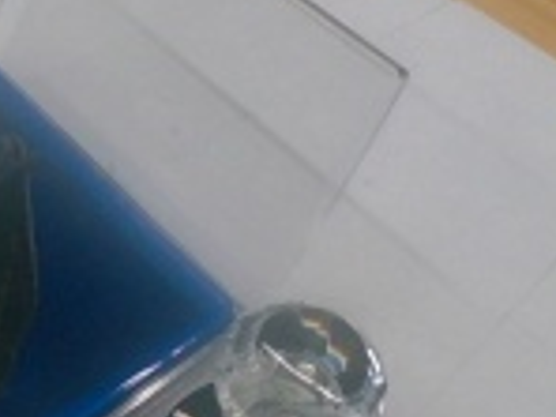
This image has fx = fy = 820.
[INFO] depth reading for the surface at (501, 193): 31.6 cm
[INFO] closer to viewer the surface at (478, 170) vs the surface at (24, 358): the surface at (24, 358)
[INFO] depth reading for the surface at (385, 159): 31.5 cm
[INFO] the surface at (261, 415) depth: 15.6 cm
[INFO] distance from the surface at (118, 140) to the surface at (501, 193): 14.6 cm
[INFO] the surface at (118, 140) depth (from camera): 27.8 cm
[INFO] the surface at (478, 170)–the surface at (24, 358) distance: 18.9 cm
